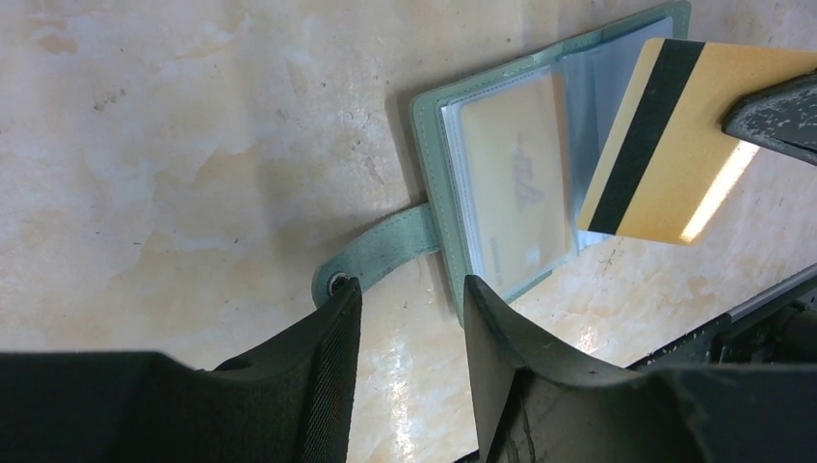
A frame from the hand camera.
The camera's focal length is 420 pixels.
Q1. Excluding the object nearer the right edge of the view, which one remains, the pale gold card seen at (x=512, y=122) or the gold credit card seen at (x=673, y=164)?
A. the pale gold card
B. the gold credit card
A1. A. the pale gold card

Q2. If a sheet were pulled sideways across the picture so it covered the strap seen at (x=401, y=240) before the gold credit card seen at (x=673, y=164), which side would it come from, left or right?
A. left
B. right
A2. A. left

